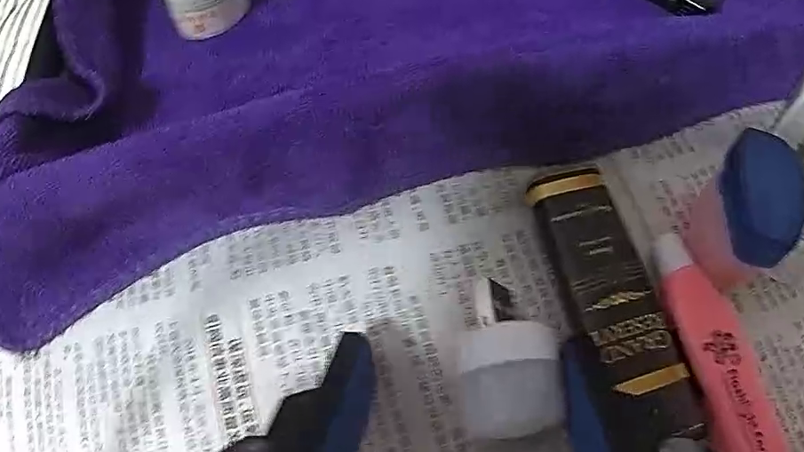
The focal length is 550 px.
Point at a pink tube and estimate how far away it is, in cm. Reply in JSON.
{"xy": [727, 366], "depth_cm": 11.6}
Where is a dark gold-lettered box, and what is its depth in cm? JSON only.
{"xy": [611, 295], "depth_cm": 12.7}
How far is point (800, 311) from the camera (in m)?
0.136
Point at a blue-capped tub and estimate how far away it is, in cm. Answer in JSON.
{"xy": [762, 206], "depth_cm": 11.4}
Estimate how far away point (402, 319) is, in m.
0.132
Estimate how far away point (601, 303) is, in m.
0.127
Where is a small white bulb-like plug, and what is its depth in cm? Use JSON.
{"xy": [509, 384], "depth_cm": 10.7}
